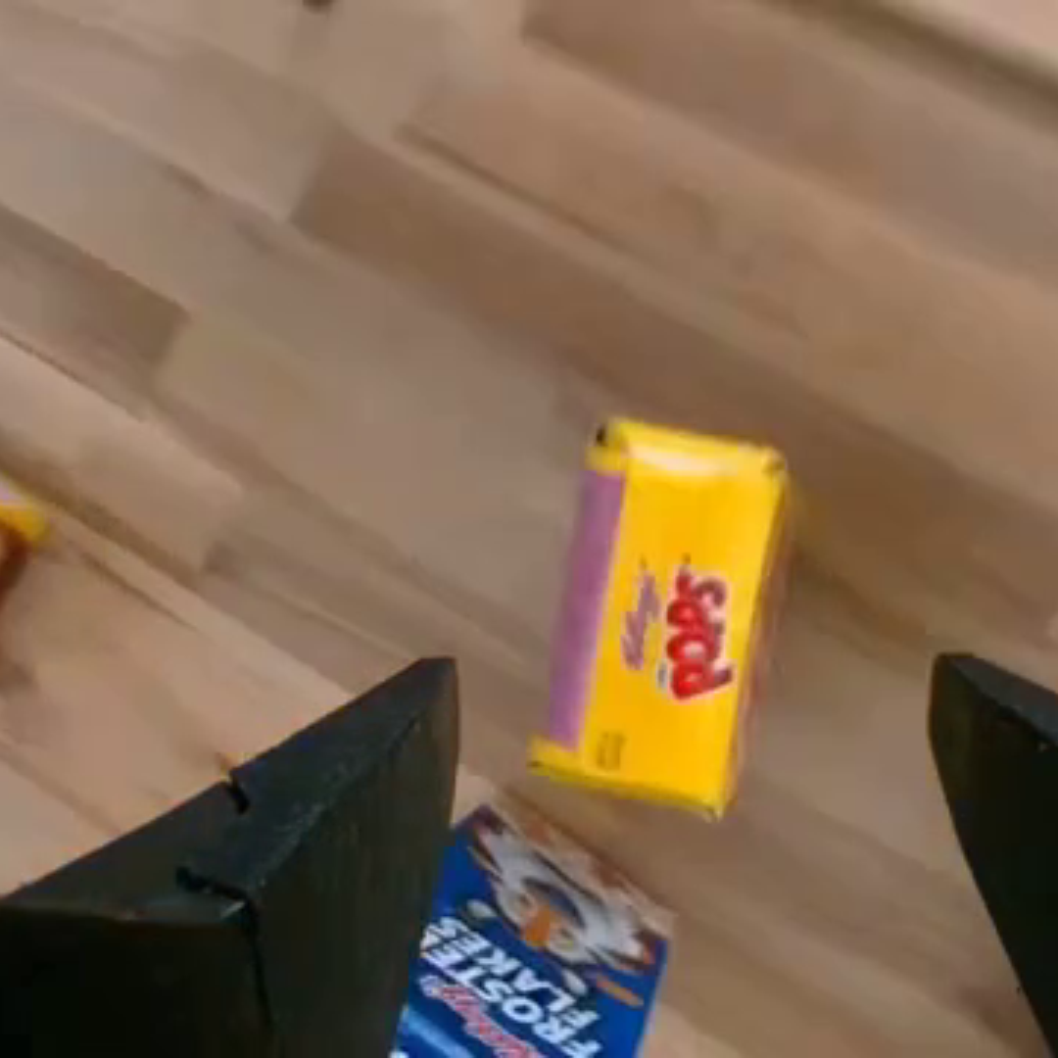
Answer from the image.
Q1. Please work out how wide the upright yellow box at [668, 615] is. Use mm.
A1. 39 mm

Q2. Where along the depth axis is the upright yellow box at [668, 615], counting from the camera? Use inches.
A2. 7.2 in

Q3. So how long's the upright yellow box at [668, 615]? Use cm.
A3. 7.3 cm

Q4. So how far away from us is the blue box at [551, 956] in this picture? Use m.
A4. 0.246 m

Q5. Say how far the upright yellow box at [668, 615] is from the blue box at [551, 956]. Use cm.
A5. 11.5 cm

